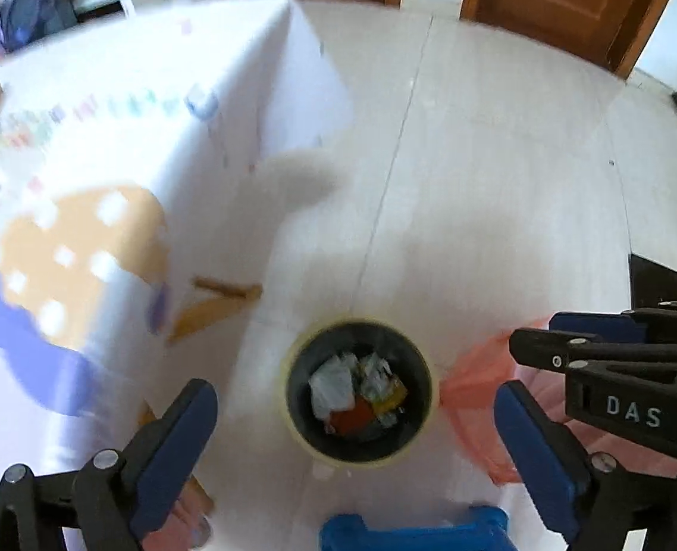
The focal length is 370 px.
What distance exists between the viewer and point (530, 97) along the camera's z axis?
3.629 ft

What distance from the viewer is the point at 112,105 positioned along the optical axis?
21.4 centimetres

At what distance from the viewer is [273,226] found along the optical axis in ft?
2.998

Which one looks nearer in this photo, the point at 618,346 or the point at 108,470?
the point at 108,470

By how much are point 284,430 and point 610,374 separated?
733mm

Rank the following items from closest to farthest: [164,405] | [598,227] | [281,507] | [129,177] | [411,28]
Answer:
[129,177]
[281,507]
[164,405]
[598,227]
[411,28]

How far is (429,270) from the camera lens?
0.846m

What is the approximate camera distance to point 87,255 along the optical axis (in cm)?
16.4

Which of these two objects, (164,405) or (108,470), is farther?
(164,405)

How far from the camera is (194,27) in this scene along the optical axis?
24.9 cm

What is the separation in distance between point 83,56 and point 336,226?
0.701 metres

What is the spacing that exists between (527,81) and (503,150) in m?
0.471

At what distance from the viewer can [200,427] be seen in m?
0.102

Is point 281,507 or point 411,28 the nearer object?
point 281,507

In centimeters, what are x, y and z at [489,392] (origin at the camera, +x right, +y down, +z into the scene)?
(23.1, 17.9, 51.0)

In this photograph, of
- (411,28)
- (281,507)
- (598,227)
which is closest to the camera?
(281,507)

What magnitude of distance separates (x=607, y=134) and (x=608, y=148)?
0.093 meters

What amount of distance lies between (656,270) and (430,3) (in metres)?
1.464

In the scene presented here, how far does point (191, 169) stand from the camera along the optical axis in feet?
0.631

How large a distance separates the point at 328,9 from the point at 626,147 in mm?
1424

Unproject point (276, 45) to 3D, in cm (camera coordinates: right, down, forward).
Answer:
(-5.1, -18.6, 25.2)

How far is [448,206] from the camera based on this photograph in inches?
36.01

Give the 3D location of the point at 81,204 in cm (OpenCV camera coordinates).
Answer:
(-15.4, -4.3, 17.8)
